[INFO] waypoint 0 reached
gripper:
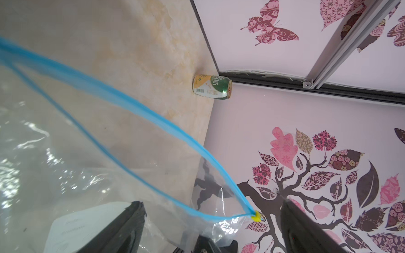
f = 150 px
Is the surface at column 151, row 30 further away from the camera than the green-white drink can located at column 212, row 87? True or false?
False
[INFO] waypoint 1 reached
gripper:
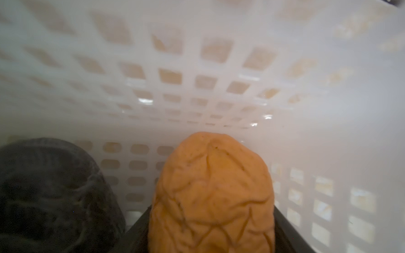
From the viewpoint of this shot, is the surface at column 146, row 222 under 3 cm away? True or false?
False
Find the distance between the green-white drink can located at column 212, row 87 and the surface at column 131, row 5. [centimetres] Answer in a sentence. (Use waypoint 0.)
They're about 25.8 cm apart.
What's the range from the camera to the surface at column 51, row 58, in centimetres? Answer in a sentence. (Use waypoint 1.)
It's about 5.2 cm away.
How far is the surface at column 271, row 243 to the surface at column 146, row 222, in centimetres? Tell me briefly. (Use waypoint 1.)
Around 5.7 cm.
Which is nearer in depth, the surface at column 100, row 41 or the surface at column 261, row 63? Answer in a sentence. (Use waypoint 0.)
Pretty sure it's the surface at column 100, row 41.
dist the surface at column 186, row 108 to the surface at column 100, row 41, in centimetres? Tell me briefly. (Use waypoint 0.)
Around 28.0 cm.
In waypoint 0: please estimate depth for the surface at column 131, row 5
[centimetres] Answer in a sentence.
The surface at column 131, row 5 sits about 23.8 cm away.
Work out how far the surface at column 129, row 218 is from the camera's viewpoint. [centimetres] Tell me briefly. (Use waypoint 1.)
About 10.1 cm from the camera.
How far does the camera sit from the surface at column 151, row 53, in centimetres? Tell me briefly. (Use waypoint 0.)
Maybe 29.6 cm.
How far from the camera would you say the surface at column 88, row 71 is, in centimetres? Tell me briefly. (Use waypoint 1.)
Maybe 5.5 cm.
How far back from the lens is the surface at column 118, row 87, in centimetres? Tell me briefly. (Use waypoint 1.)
Roughly 6.3 cm from the viewpoint.
